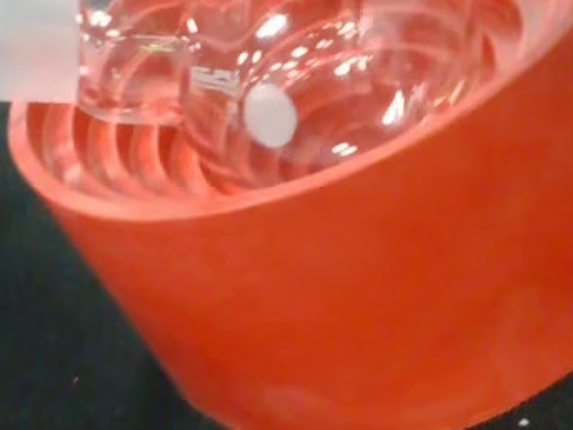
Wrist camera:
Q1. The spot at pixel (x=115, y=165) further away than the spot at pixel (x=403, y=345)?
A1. Yes.

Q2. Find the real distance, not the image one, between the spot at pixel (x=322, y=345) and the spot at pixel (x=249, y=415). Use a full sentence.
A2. The Euclidean distance from the spot at pixel (x=322, y=345) to the spot at pixel (x=249, y=415) measures 25 mm.

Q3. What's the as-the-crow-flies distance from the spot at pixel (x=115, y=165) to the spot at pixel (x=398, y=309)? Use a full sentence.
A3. The Euclidean distance from the spot at pixel (x=115, y=165) to the spot at pixel (x=398, y=309) measures 52 mm.

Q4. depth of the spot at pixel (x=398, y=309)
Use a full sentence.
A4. The range from the camera to the spot at pixel (x=398, y=309) is 128 mm.

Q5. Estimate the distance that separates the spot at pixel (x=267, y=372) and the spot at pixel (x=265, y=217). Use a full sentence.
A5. The estimated distance from the spot at pixel (x=265, y=217) to the spot at pixel (x=267, y=372) is 31 mm.

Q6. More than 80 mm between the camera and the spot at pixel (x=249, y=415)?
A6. Yes.

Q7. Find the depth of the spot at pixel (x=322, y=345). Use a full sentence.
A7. The distance between the lens and the spot at pixel (x=322, y=345) is 133 mm.

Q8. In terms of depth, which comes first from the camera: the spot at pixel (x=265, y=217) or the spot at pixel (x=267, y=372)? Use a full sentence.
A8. Looking at the spot at pixel (x=265, y=217) and the spot at pixel (x=267, y=372), the camera sits closer to the spot at pixel (x=265, y=217).

